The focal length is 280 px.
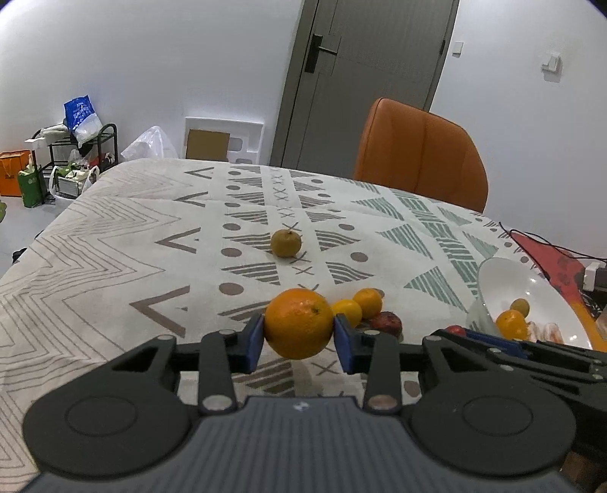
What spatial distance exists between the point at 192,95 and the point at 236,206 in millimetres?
1384

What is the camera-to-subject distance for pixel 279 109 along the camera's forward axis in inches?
55.70

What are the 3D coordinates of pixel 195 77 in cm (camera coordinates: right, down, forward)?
(-57.3, -95.5, 124.2)

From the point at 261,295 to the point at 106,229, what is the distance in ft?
0.578

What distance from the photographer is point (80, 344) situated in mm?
137

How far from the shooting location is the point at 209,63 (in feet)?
3.958

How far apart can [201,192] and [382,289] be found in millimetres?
236

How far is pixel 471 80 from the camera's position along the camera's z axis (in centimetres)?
106.1

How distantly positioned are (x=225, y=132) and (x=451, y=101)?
50.53 inches

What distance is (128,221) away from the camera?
0.252 m

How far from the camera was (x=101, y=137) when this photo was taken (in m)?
1.171

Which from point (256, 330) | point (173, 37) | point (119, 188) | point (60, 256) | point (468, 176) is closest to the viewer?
point (256, 330)

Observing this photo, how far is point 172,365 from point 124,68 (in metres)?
1.784

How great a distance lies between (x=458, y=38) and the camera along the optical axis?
1080 mm

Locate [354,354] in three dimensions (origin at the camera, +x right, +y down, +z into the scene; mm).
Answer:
(20, 38, 100)

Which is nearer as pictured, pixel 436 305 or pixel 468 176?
pixel 436 305

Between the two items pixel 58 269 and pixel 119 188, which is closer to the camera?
pixel 58 269

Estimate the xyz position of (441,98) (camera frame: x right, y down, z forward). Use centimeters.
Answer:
(82.9, -90.5, 132.4)

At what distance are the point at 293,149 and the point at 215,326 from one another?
5.018 ft

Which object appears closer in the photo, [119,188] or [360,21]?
[119,188]

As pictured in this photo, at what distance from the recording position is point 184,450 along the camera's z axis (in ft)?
0.137

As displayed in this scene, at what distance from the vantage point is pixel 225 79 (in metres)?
1.277

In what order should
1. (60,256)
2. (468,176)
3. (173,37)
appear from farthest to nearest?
(173,37)
(468,176)
(60,256)
